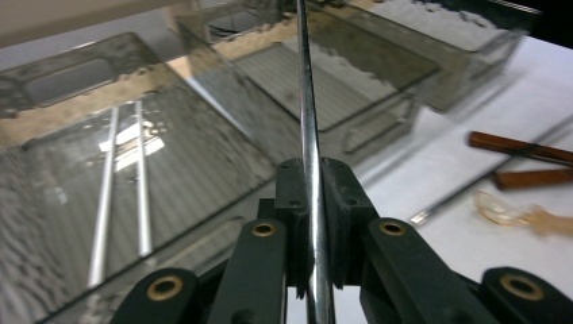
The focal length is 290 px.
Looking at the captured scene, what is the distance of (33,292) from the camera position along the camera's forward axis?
6.54 inches

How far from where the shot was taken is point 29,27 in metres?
1.073

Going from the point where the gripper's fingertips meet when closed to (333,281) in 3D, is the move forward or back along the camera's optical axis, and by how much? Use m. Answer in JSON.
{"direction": "back", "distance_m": 0.033}

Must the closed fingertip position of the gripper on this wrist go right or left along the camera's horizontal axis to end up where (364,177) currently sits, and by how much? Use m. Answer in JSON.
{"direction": "right", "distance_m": 0.063}

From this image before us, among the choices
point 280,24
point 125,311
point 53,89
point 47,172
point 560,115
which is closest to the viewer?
point 125,311

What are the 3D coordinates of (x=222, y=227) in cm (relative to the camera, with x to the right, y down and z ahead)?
(-3.7, 3.9, 17.0)

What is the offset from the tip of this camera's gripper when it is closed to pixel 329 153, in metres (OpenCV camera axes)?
(0.024, -0.013, 0.119)

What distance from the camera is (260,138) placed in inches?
11.46

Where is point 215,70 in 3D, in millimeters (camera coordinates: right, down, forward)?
(-73, -95, 308)

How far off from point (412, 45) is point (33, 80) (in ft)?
1.283

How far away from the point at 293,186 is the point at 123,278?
0.107m

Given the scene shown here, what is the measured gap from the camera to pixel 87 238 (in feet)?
0.760

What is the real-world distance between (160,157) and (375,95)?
24.6 centimetres

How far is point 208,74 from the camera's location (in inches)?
13.11

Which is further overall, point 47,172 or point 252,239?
point 47,172

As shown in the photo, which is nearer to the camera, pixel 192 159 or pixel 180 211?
pixel 180 211

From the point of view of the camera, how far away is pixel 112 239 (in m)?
0.231

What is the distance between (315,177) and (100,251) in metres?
0.206

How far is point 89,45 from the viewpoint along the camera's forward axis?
294mm

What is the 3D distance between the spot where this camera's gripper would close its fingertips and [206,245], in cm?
11.2

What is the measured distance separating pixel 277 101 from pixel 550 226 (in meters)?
0.235

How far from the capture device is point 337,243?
3.03 inches

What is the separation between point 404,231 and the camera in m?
0.069

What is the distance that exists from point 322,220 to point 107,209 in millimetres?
232

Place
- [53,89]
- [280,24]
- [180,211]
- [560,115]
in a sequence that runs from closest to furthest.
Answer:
[180,211] < [53,89] < [560,115] < [280,24]

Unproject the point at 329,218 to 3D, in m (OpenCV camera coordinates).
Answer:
(0.013, 0.017, 0.085)

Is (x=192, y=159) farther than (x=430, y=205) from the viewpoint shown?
Yes
